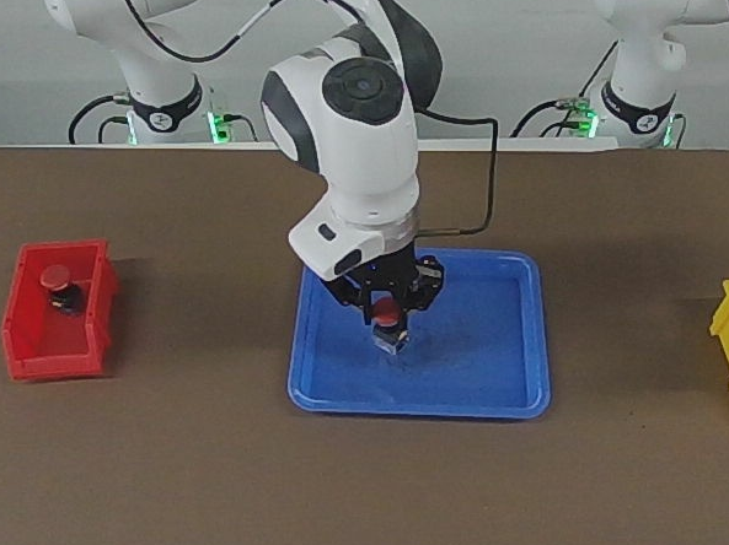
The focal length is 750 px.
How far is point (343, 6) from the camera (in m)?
0.755
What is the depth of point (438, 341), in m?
1.030
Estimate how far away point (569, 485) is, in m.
0.917
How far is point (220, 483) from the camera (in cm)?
90.9
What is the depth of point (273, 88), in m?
0.684
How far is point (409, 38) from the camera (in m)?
0.710
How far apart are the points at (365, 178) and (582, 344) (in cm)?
50.1
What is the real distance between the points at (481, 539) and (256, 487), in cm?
27.4
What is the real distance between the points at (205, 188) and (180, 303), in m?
0.221
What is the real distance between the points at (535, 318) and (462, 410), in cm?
18.0
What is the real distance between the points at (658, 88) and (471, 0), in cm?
63.6
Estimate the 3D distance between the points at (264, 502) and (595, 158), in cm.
75.8
